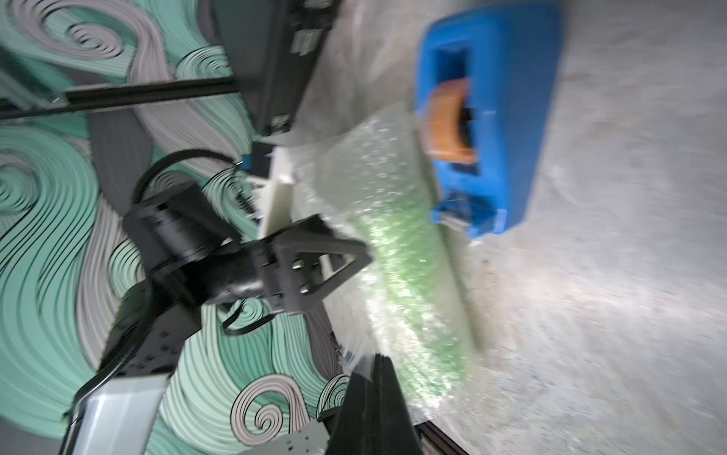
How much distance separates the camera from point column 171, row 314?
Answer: 24.3 centimetres
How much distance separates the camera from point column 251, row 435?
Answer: 68.7 centimetres
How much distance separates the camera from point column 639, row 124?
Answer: 11.4 centimetres
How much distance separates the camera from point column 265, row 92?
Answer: 33.5 centimetres
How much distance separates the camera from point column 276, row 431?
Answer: 72.1 centimetres
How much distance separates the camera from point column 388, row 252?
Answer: 21.6 centimetres
